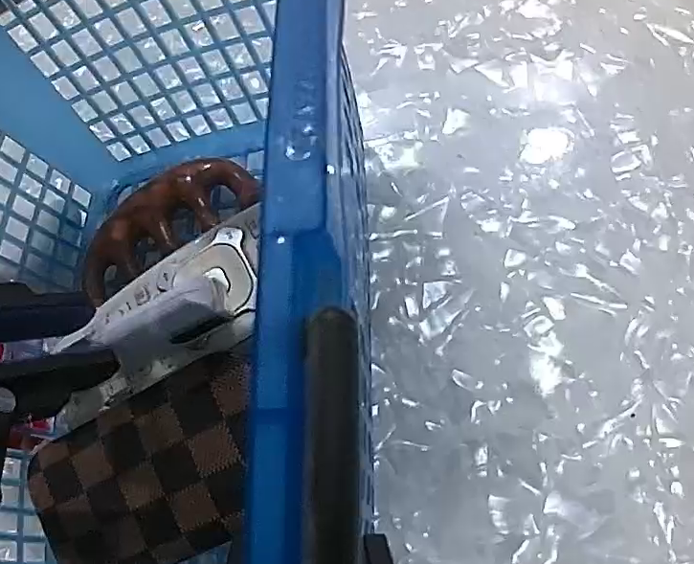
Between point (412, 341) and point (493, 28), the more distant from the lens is point (493, 28).
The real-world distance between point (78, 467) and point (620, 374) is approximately 21.3 cm.
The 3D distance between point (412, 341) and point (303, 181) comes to 15.0 cm.
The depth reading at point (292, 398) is 7.9 cm.
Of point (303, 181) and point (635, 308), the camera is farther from point (635, 308).
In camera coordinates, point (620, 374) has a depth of 20.6 cm.
